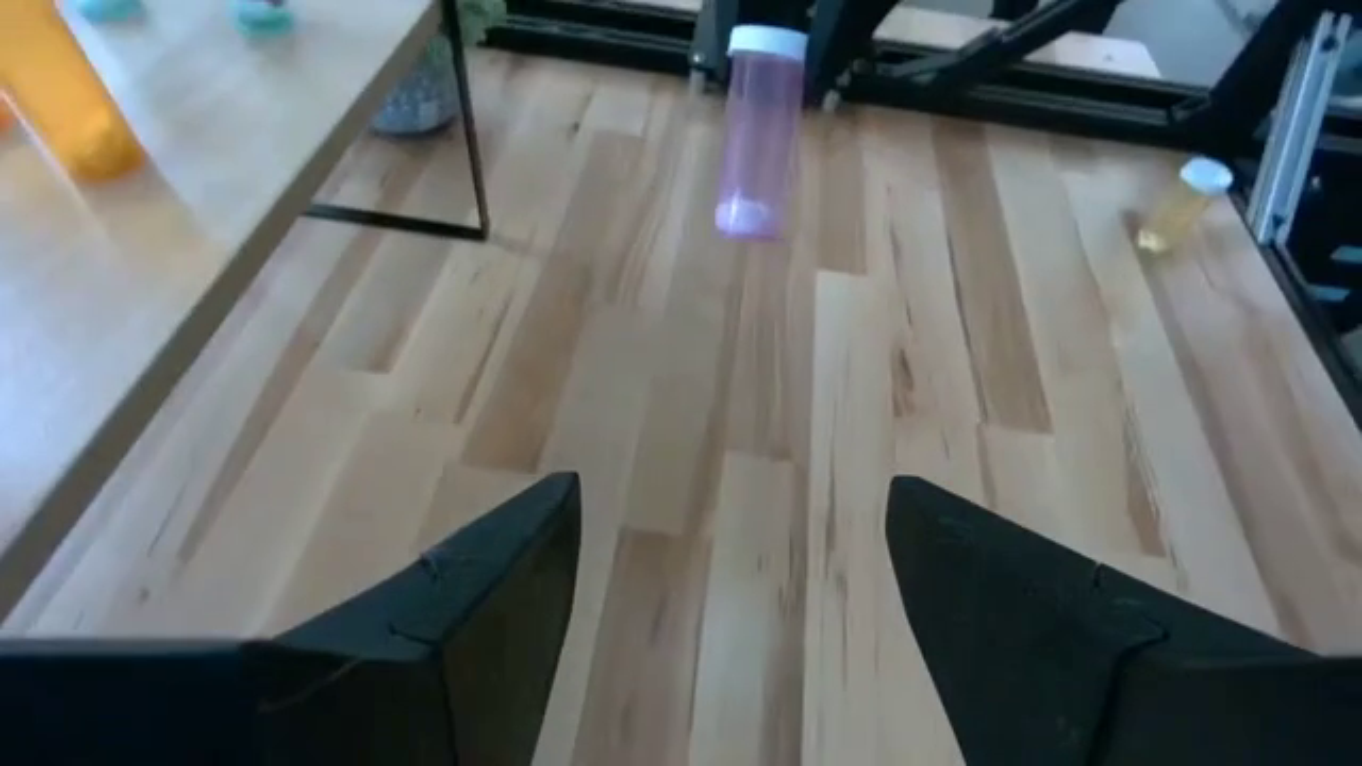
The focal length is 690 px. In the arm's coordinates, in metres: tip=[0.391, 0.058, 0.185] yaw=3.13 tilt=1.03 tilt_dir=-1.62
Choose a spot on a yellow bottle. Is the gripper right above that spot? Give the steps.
Yellow bottle: at (54, 88)
Going straight down, the gripper lands at: (678, 761)
Error right in the image ~ -0.194 m
Error up in the image ~ 0.138 m
Image right, in the arm's axes = (cos(yaw), sin(yaw)) = (cos(3.13), sin(3.13)) = (-1.000, 0.012)
Image up, in the arm's axes = (-sin(yaw), cos(yaw)) = (-0.012, -1.000)
Move = error right * image right + error up * image up = -0.194 * (-1.000, 0.012) + 0.138 * (-0.012, -1.000) = (0.192, -0.140) m
Target = tip + move = (0.391, 0.058) + (0.192, -0.140) = (0.583, -0.082) m
Distance to move = sqrt(0.192**2 + (-0.140)**2) = 0.238 m
Lined up (within 0.02 m)? 0.238 >= 0.02, so no
